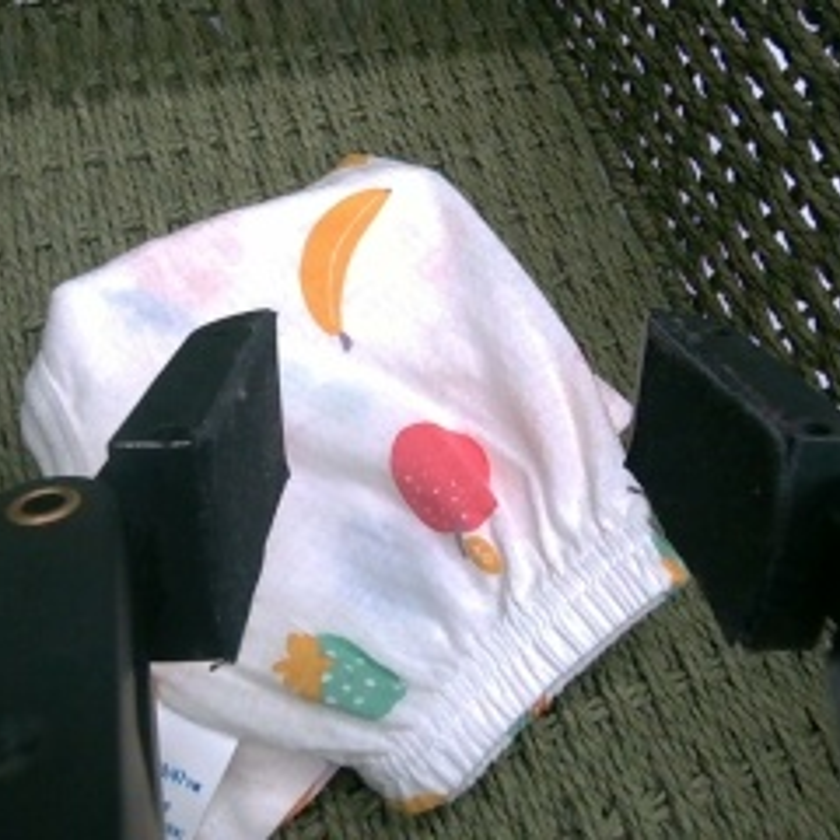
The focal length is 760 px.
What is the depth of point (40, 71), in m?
0.236
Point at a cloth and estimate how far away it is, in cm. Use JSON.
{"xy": [414, 299], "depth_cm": 20.6}
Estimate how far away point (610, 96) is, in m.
0.256
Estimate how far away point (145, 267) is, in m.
0.181
